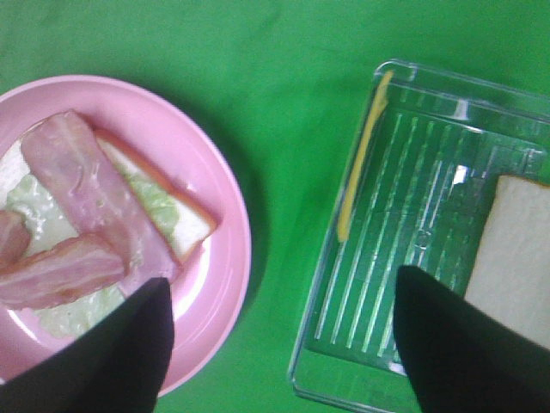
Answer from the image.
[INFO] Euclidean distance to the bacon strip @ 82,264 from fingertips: 189 mm
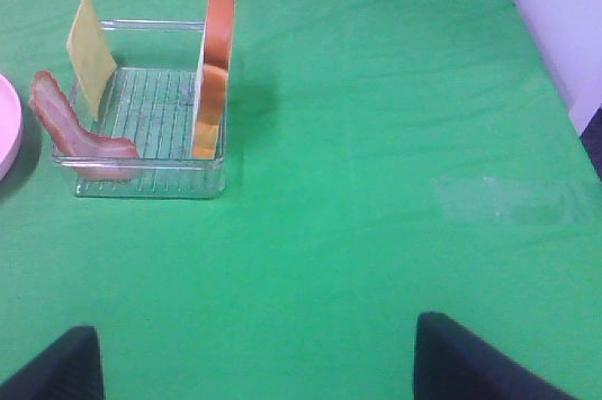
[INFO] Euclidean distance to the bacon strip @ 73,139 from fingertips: 368 mm
